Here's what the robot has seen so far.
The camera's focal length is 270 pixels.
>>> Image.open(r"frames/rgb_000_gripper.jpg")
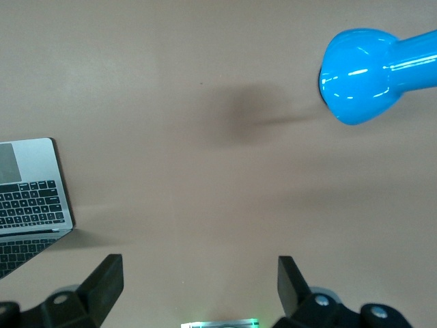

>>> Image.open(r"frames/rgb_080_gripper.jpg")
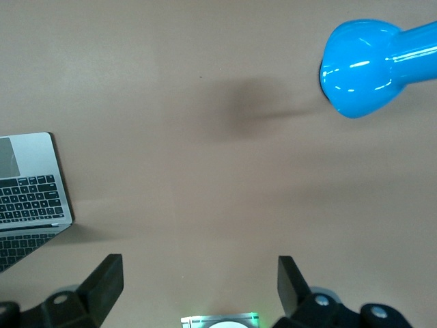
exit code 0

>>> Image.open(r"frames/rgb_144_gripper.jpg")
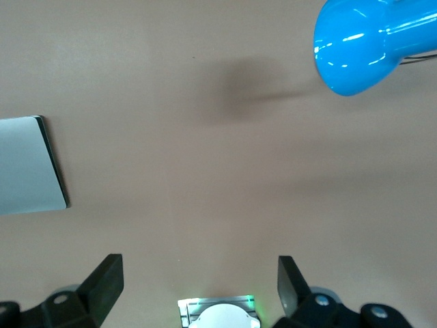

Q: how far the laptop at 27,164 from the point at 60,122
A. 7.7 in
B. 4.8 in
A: B
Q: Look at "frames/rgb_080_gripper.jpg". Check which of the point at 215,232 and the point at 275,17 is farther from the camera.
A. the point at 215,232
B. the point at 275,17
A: A
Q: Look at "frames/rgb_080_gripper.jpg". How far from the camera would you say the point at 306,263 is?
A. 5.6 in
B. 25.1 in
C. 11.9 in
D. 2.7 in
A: B
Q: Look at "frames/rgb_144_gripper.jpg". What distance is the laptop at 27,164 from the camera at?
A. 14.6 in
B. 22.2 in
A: B
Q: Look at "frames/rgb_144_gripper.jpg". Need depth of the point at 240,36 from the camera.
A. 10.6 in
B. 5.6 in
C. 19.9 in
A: C
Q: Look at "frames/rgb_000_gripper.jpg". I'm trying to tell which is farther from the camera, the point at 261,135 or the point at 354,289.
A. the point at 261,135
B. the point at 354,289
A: B
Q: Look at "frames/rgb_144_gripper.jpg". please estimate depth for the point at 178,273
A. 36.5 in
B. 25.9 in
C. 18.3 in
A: B
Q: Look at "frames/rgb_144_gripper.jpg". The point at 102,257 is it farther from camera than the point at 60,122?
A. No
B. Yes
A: B
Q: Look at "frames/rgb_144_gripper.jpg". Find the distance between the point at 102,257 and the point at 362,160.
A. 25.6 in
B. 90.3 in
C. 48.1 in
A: A
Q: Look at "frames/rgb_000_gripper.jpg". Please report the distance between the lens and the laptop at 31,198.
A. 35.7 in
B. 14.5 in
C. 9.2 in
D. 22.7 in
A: D
